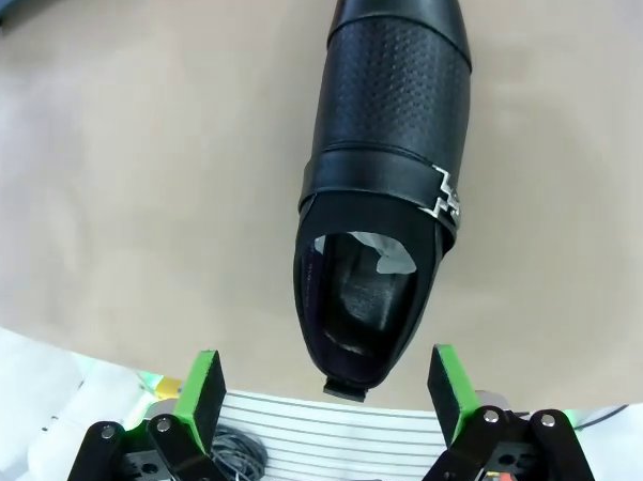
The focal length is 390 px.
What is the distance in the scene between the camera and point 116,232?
323 millimetres

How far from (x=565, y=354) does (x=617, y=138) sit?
0.179 m

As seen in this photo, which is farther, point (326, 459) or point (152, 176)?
point (326, 459)

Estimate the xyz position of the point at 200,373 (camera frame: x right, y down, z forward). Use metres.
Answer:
(-0.039, 0.043, 0.116)

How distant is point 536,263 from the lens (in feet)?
0.828

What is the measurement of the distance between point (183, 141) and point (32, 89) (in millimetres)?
194

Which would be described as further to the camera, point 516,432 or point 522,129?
point 522,129

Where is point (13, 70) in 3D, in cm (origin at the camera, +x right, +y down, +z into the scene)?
(-31.8, -17.8, 28.2)

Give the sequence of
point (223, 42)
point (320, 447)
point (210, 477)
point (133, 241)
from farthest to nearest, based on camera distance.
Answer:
point (320, 447), point (133, 241), point (223, 42), point (210, 477)

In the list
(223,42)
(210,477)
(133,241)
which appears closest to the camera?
(210,477)

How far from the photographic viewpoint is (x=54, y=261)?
360 mm

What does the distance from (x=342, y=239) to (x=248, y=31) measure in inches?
6.20

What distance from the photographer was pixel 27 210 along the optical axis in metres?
0.343

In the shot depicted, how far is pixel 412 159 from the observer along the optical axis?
171 millimetres

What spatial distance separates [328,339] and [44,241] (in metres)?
0.343

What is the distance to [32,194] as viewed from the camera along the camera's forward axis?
332 mm

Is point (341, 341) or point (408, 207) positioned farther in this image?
point (341, 341)

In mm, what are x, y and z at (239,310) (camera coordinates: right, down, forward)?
(-70, 60, 323)

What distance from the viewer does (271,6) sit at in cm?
22.6

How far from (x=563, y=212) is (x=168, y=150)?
0.294m

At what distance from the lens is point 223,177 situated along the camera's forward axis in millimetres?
280

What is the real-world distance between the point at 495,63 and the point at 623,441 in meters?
0.518

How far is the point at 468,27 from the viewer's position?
8.12 inches
